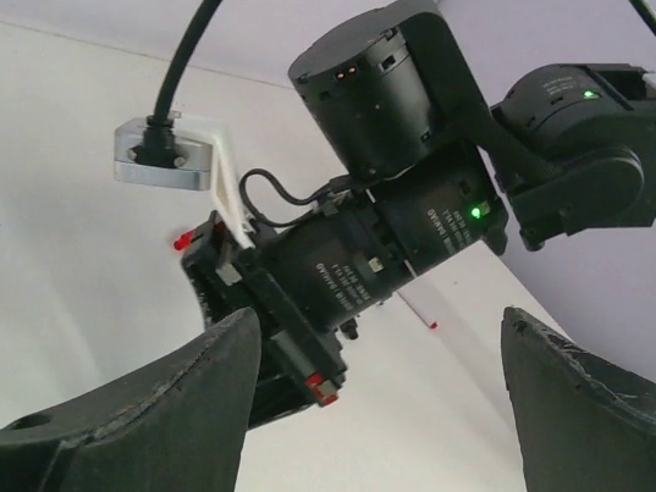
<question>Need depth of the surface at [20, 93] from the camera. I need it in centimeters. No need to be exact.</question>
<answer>51 centimeters.</answer>
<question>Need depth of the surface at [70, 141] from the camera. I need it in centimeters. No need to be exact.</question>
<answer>49 centimeters.</answer>
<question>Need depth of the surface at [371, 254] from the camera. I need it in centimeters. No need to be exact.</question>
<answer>25 centimeters.</answer>
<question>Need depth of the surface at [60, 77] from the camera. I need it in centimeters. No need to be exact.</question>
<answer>56 centimeters.</answer>
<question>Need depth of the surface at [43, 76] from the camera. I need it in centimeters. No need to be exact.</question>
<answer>54 centimeters.</answer>
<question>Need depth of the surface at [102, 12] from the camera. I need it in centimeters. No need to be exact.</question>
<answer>64 centimeters.</answer>
